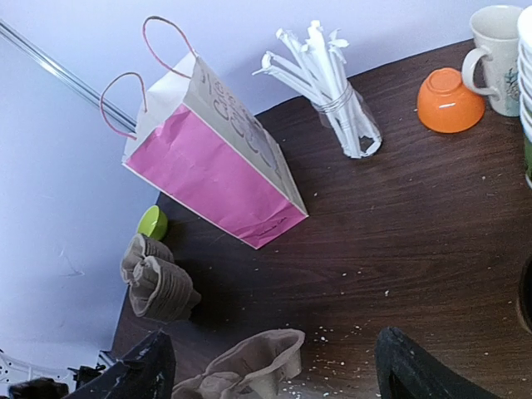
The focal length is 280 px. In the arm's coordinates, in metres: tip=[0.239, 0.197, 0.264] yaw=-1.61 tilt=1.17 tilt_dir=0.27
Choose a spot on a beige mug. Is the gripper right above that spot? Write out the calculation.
Beige mug: at (504, 96)
Where the gripper would land: (411, 357)
Offset right in the picture: about 0.239 m
Offset up in the picture: about 0.259 m
Picture right, in the arm's axes = (cos(yaw), sin(yaw)) = (cos(-1.61), sin(-1.61)) = (-0.039, -0.999)
Picture up, in the arm's axes = (-sin(yaw), cos(yaw)) = (0.999, -0.039)
Move = offset right * picture right + offset up * picture up = 0.239 * (-0.039, -0.999) + 0.259 * (0.999, -0.039) = (0.249, -0.249) m
New position = tip + move = (0.239, 0.197) + (0.249, -0.249) = (0.488, -0.052) m
Length of the move = sqrt(0.249^2 + (-0.249)^2) = 0.352 m
Lined up (within 0.02 m)? 0.352 >= 0.02, so no
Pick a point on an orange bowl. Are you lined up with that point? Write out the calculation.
Orange bowl: at (450, 108)
Where the gripper would land: (411, 357)
Offset right in the picture: about 0.159 m
Offset up in the picture: about 0.289 m
Picture right, in the arm's axes = (cos(yaw), sin(yaw)) = (cos(-1.61), sin(-1.61)) = (-0.039, -0.999)
Picture up, in the arm's axes = (-sin(yaw), cos(yaw)) = (0.999, -0.039)
Move = offset right * picture right + offset up * picture up = 0.159 * (-0.039, -0.999) + 0.289 * (0.999, -0.039) = (0.283, -0.170) m
New position = tip + move = (0.239, 0.197) + (0.283, -0.170) = (0.522, 0.027) m
Length of the move = sqrt(0.283^2 + (-0.170)^2) = 0.330 m
Lined up (within 0.02 m)? 0.330 >= 0.02, so no
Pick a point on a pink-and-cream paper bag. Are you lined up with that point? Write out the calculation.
Pink-and-cream paper bag: at (196, 145)
Where the gripper would land: (411, 357)
Offset right in the picture: about -0.132 m
Offset up in the picture: about 0.231 m
Picture right, in the arm's axes = (cos(yaw), sin(yaw)) = (cos(-1.61), sin(-1.61)) = (-0.039, -0.999)
Picture up, in the arm's axes = (-sin(yaw), cos(yaw)) = (0.999, -0.039)
Move = offset right * picture right + offset up * picture up = -0.132 * (-0.039, -0.999) + 0.231 * (0.999, -0.039) = (0.236, 0.123) m
New position = tip + move = (0.239, 0.197) + (0.236, 0.123) = (0.475, 0.320) m
Length of the move = sqrt(0.236^2 + 0.123^2) = 0.266 m
Lined up (within 0.02 m)? 0.266 >= 0.02, so no
